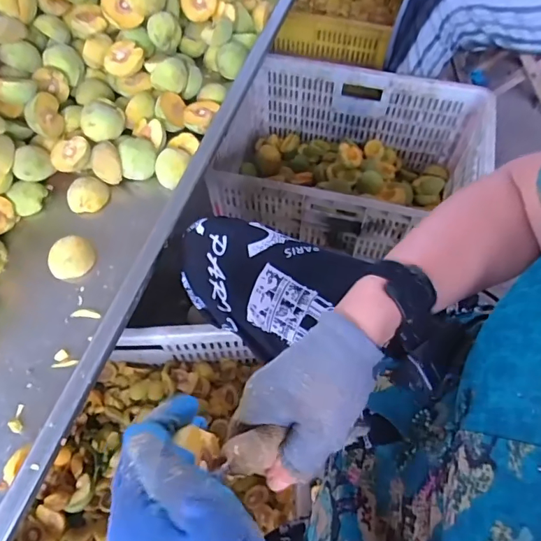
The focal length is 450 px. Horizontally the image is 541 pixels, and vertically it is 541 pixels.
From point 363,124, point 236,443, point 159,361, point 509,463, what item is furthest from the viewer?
point 363,124

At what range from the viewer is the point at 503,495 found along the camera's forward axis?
0.242 m

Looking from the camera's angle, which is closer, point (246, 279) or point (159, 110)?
point (246, 279)

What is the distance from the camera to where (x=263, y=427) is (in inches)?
11.51

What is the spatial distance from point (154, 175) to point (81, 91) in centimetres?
20.6

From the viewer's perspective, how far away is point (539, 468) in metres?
0.233

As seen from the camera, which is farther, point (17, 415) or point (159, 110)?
point (159, 110)

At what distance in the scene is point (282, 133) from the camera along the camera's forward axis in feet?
3.787

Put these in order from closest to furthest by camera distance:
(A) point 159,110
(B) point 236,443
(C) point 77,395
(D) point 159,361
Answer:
(B) point 236,443
(C) point 77,395
(A) point 159,110
(D) point 159,361

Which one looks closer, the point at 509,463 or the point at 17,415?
the point at 509,463

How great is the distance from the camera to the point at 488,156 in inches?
31.67

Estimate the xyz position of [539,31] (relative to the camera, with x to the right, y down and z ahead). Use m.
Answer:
(0.524, -0.466, 0.872)

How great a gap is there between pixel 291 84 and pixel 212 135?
477 millimetres

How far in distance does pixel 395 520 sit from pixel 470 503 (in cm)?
9.1

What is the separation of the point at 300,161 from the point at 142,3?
51.2cm

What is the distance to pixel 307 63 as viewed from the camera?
958 mm

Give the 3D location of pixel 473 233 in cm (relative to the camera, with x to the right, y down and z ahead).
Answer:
(15.6, -2.8, 34.3)

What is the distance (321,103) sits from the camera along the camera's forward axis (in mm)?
1040

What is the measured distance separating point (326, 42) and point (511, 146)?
23.36 inches

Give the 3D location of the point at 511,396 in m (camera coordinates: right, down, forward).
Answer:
(0.141, 0.074, 0.262)

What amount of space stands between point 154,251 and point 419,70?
72.5 cm

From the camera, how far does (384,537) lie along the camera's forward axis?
0.329 meters

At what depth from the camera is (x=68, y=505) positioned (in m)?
0.602
